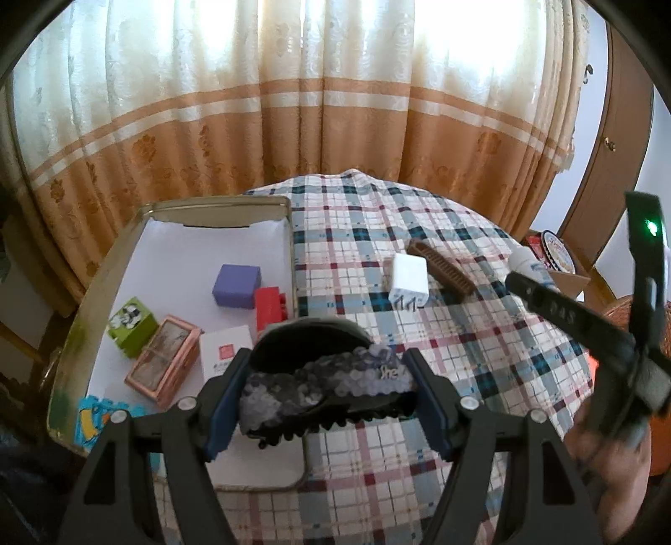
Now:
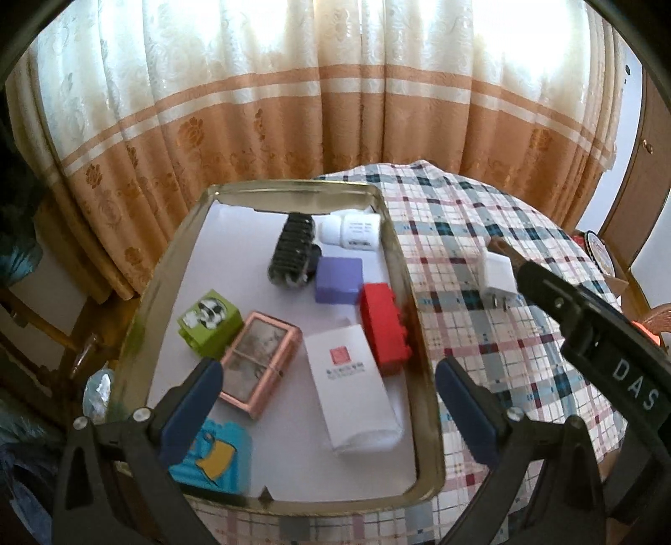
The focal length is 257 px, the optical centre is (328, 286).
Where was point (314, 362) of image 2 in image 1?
[205, 357]
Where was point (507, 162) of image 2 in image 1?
[452, 167]
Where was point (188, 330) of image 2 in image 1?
[114, 331]
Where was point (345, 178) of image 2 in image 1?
[272, 191]
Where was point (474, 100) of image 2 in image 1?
[414, 107]
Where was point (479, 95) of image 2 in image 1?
[420, 101]
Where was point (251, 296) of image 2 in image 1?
[171, 302]
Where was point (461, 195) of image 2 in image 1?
[387, 201]
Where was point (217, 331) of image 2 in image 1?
[133, 330]
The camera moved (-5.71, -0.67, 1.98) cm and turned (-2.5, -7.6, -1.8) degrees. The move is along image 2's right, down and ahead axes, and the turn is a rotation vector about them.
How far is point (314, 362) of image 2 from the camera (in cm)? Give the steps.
Match in image 1: (205, 357)
Lens distortion: too large to triangulate
Estimated depth ≈ 15.3 cm
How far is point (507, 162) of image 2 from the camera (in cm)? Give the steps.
Match in image 1: (452, 167)
Lens distortion: too large to triangulate
Estimated depth ≈ 53.5 cm
